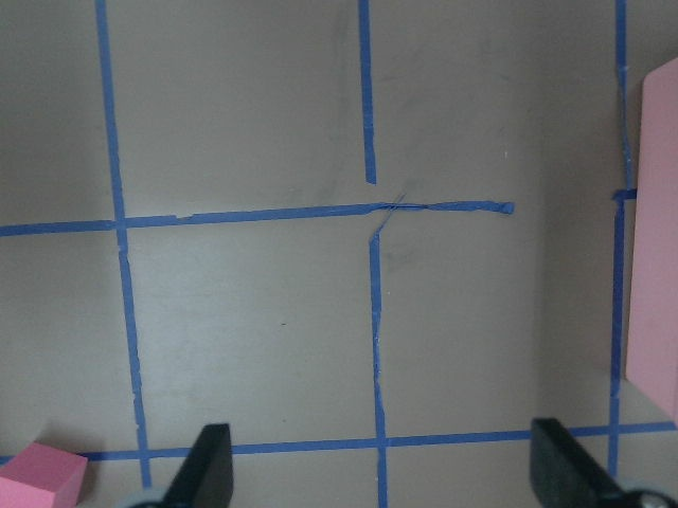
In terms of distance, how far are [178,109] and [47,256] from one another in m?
0.19

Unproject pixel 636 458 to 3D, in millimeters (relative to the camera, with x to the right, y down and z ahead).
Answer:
(303, 208, 500)

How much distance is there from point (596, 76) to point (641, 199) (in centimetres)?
12.2

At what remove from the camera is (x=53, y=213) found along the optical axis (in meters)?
0.47

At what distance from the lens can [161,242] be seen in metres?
0.48

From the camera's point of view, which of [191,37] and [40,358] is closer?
[191,37]

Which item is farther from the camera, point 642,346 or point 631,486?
point 631,486

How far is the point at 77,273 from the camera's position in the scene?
479mm

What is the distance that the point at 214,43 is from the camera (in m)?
0.45

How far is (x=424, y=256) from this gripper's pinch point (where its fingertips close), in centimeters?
32.8

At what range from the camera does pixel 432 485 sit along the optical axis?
505 millimetres

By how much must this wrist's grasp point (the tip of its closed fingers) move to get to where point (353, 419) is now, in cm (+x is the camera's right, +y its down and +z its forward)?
(0.1, 10.8, 33.6)

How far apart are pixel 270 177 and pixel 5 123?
0.26m

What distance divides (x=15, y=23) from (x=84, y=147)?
12.8cm

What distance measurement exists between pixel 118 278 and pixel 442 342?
32.4cm

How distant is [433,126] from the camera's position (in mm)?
461

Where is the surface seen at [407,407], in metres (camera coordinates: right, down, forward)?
(0.067, 0.154, 0.495)

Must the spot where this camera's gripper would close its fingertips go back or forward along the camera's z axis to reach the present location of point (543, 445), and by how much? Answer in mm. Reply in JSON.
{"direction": "back", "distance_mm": 25}

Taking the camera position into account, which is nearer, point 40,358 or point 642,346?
point 642,346

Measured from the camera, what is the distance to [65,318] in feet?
1.59

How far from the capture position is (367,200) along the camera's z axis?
0.47 m

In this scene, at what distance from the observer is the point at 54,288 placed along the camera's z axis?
48.1 centimetres

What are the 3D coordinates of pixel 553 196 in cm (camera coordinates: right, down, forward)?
(20.3, -5.6, 46.8)

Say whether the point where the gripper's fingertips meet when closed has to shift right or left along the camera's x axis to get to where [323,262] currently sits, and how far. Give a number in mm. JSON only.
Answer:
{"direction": "left", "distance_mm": 28}

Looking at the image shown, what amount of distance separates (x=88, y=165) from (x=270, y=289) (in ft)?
0.69
